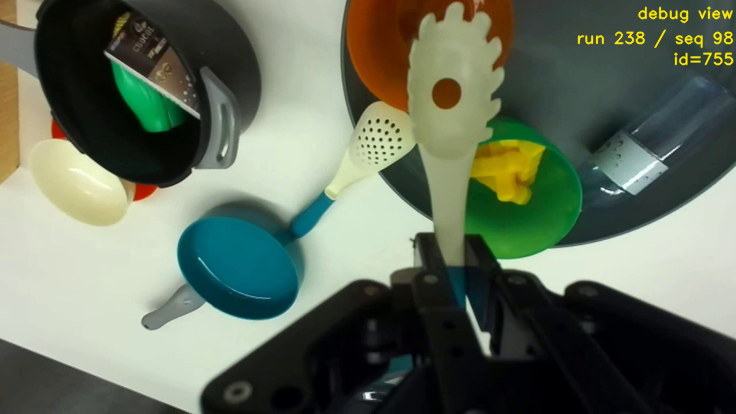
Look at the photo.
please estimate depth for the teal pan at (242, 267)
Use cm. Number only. 41
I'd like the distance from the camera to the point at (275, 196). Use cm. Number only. 36
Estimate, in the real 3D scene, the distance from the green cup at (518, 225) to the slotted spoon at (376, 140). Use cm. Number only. 10
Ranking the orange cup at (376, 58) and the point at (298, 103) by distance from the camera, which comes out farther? point at (298, 103)
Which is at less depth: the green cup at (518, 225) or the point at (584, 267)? green cup at (518, 225)
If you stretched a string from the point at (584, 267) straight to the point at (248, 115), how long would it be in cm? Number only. 29
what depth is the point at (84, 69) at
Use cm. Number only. 27
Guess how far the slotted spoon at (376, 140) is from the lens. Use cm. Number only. 27
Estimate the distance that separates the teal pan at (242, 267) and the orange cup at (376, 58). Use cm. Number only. 26
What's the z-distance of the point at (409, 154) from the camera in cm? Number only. 30
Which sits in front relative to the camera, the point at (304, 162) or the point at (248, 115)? point at (248, 115)
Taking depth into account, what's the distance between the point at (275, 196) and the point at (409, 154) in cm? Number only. 13
